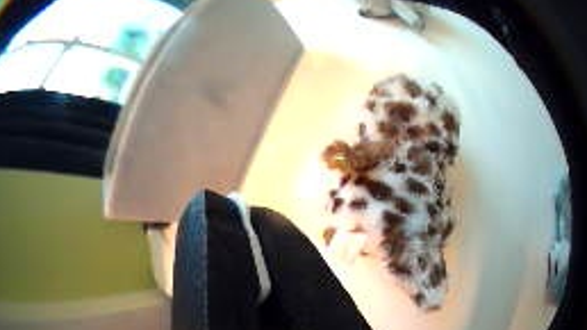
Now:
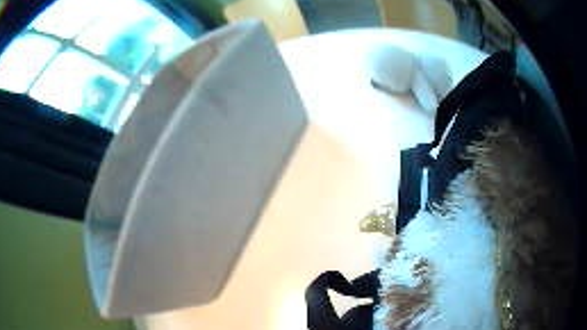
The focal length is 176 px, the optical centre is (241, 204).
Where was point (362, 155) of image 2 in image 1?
[358, 67]
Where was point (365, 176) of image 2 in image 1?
[363, 84]
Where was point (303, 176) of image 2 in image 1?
[301, 94]
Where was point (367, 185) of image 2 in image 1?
[366, 91]
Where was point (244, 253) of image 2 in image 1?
[248, 177]
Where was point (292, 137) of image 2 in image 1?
[284, 60]
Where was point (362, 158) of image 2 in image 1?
[358, 69]
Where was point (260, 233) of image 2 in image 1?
[262, 154]
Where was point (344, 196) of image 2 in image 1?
[344, 104]
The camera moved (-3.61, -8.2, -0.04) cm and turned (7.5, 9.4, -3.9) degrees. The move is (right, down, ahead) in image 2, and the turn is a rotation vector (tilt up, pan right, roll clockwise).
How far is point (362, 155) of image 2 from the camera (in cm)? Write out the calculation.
Same point in image 1: (358, 67)
Lens distortion: too large to triangulate
Estimated depth ≈ 21.8 cm
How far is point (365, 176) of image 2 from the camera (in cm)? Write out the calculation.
Same point in image 1: (363, 84)
Lens distortion: too large to triangulate
Estimated depth ≈ 21.1 cm
